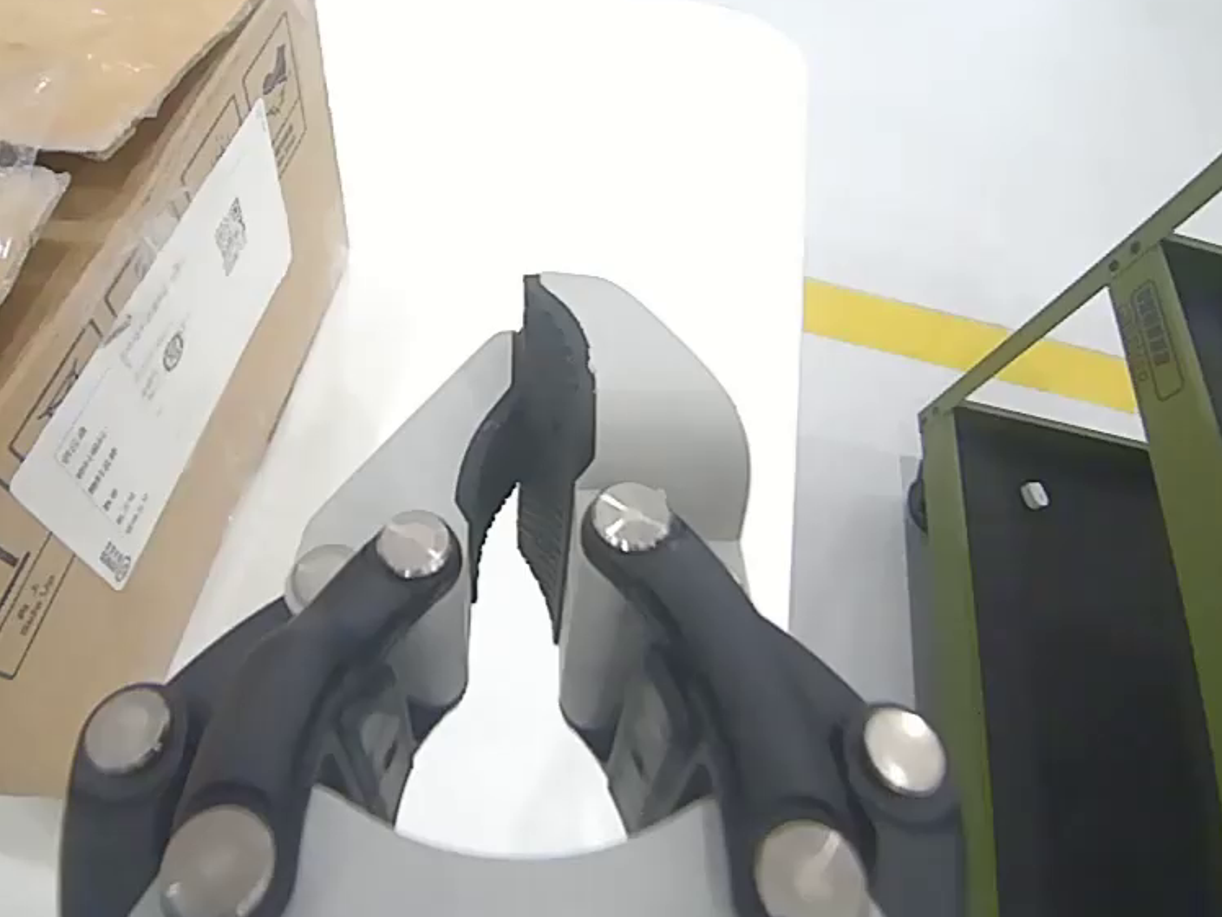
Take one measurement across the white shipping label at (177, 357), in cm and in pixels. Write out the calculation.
Physical span ≈ 12.6 cm
Endpoints: (62, 540), (281, 195)
Span in pixels = √((281 − 62)² + (540 − 195)²) = 409 px
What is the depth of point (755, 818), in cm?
6.1
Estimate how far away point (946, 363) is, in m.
1.127
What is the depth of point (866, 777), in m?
0.067
